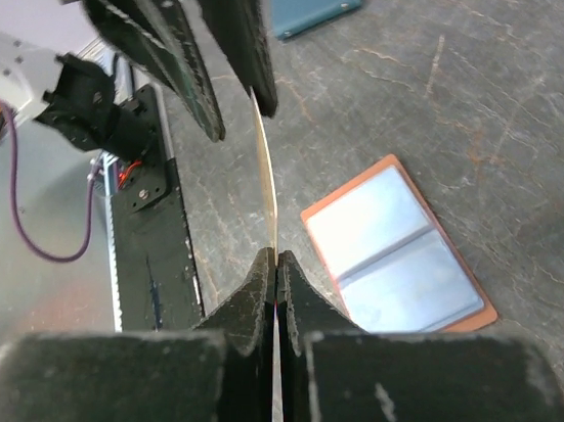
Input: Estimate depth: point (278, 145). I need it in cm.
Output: roughly 44.1 cm
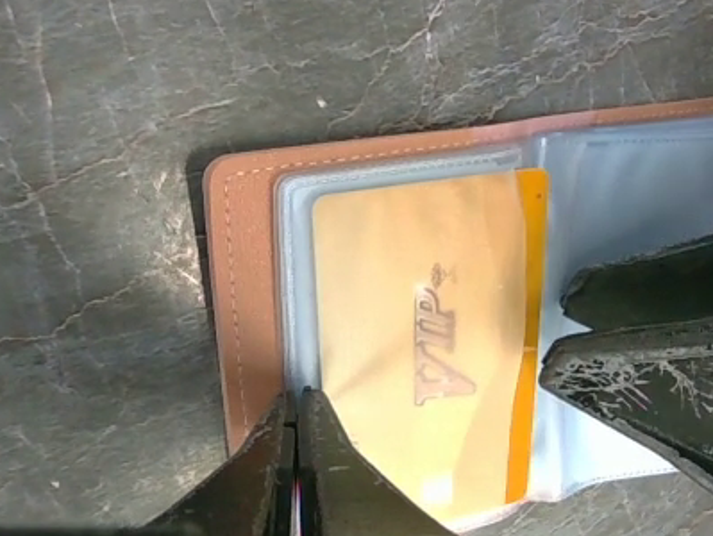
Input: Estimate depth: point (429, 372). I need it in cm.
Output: roughly 15.8 cm
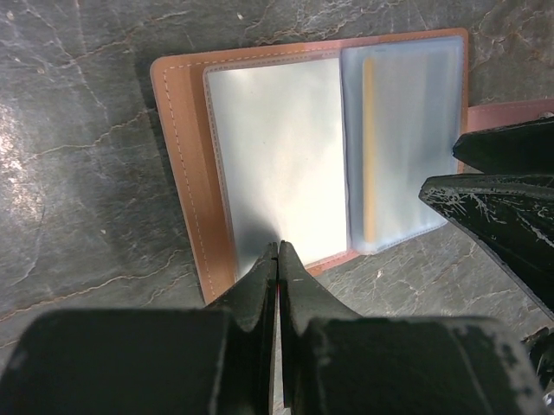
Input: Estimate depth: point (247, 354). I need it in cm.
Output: roughly 4.6 cm
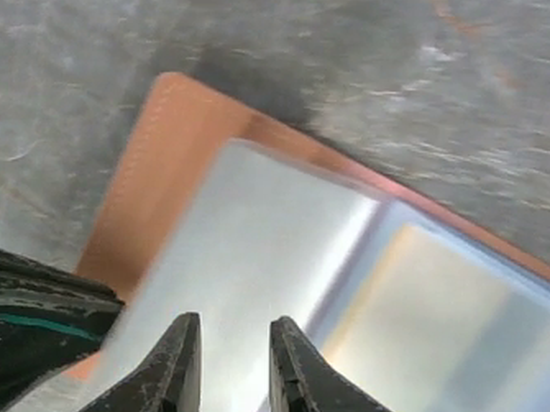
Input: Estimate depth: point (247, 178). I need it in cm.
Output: roughly 19.9 cm
